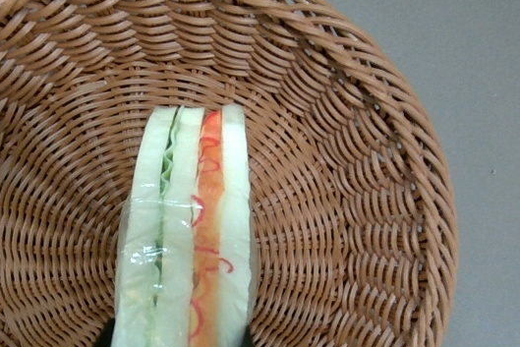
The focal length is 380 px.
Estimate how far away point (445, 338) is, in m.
0.252
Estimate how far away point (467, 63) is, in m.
0.221
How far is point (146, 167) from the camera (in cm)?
16.1
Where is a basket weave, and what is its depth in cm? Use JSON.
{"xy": [10, 221], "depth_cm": 22.3}
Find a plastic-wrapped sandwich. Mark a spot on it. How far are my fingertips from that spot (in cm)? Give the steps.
Where the fingertips would meet: pixel (179, 337), depth ≈ 16.3 cm
Plastic-wrapped sandwich: pixel (181, 280), depth ≈ 13.8 cm
Ahead = object depth − fingertip depth = 13.8 − 16.3 = -2.5 cm
Right of the fingertips ≈ 0.2 cm
Down from the fingertips ≈ -2.9 cm
Total distance = √(ahead² + right² + down²) = √((-2.5)² + 0.2² + (-2.9)²) = 3.8 cm
